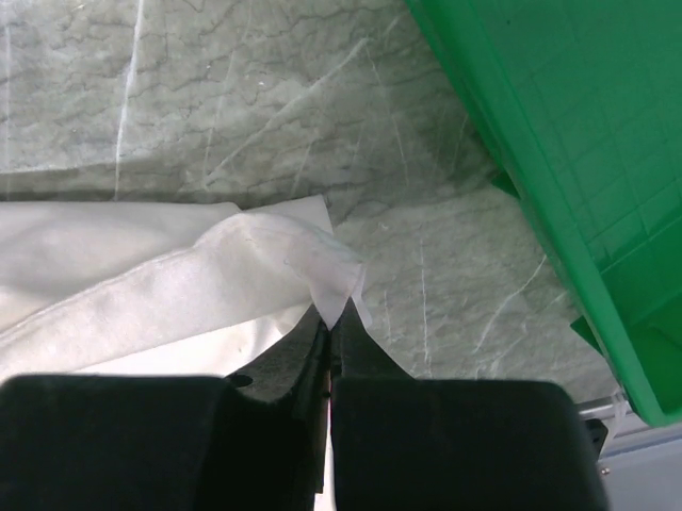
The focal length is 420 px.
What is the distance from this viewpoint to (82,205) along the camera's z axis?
0.585ft

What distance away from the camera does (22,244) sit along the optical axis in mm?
171

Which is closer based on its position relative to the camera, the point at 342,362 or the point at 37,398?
the point at 37,398

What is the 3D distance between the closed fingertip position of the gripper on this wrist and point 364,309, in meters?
0.088

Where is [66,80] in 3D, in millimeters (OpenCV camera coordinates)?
(-107, -66, 157)

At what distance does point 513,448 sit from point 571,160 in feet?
0.733

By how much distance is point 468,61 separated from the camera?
124 mm

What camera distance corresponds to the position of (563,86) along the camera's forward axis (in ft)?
0.649

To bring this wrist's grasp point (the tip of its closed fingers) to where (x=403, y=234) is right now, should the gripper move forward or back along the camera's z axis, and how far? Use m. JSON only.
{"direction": "forward", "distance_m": 0.072}

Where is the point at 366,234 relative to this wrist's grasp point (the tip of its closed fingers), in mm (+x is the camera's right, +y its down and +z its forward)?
(14, -28, 67)

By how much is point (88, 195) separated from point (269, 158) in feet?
0.257

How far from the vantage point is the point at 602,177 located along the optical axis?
0.227 m

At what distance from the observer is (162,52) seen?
0.523 feet

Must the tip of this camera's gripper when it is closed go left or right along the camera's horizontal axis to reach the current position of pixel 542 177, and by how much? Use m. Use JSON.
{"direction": "right", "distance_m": 0.074}

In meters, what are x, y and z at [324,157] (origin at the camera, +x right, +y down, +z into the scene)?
(-0.012, -0.044, 0.192)

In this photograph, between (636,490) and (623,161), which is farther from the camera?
(636,490)

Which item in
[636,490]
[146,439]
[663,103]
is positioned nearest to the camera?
[146,439]

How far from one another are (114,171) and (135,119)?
0.081 ft

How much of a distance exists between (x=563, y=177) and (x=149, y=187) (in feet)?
0.673

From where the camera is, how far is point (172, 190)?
0.184 metres

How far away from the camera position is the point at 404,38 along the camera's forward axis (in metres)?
0.176

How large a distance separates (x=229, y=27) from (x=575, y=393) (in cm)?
33.6

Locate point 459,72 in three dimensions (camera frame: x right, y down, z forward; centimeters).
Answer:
(3.4, -5.6, 12.9)

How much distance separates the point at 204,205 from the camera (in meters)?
0.189

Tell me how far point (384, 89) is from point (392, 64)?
0.011 m

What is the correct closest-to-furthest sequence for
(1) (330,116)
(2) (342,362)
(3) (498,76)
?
1. (2) (342,362)
2. (3) (498,76)
3. (1) (330,116)

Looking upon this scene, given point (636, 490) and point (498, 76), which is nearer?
point (498, 76)
